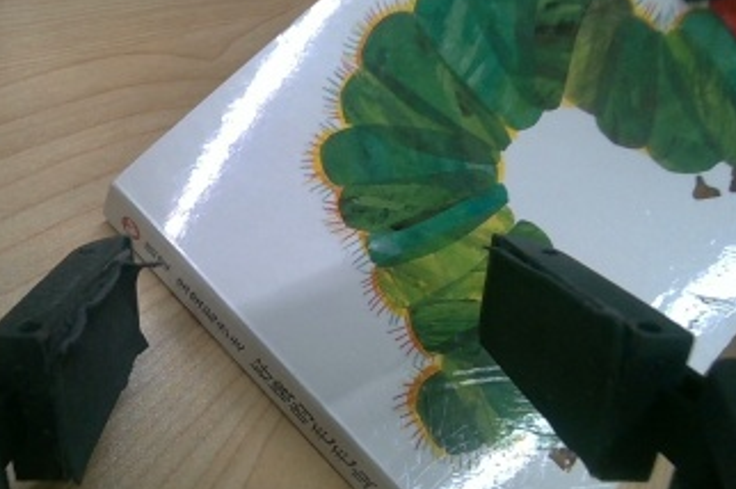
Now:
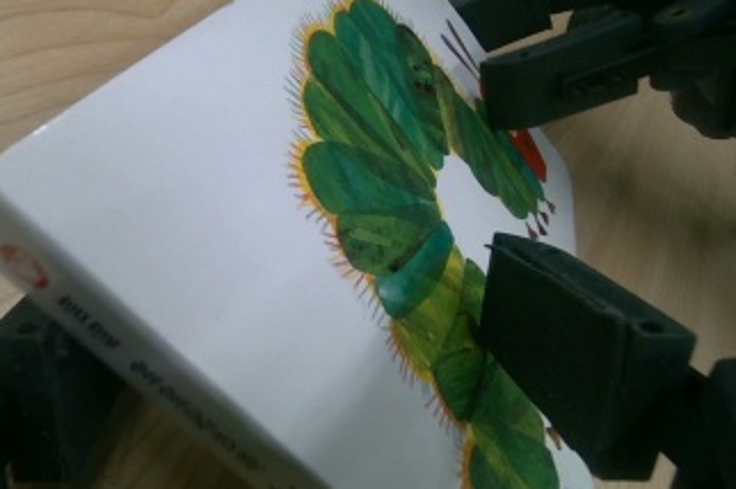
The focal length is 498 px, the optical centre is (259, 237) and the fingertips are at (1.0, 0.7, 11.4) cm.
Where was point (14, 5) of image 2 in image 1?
[95, 50]
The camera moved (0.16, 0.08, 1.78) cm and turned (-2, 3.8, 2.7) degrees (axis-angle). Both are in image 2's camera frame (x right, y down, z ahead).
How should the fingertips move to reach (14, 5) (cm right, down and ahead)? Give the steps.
In image 1: (95, 50)
Lens distortion: small
Corrected for the turn = (95, 50) rotated by (2, -3.8, -2.7) degrees = (45, 34)
Shift in x = 45 - 14 = 31 px
Pixels from centre = 45 - 259 = -214 px
Depth = (focal length · move right - pixels from centre · move ahead) / shift = (498 · 0.16 - (-214) · 1.78) / 31 = (79.68 - (-380.92)) / 31 = 460.6 / 31 = 14.9 cm
Right of the camera = (x - centre x) · depth / focal length = (14 - 259) · 14.9 / 498 = -7.3 cm
Down from the camera = (y - centre y) · depth / focal length = (5 - 237) · 14.9 / 498 = -6.9 cm
Offset = (right, down, depth) - fingertips = (-7.3, -6.9, 14.9) - (1.0, 0.7, 11.4) = (-8.3, -7.6, 3.5) cm
Would the fingertips close on that exact spot? no
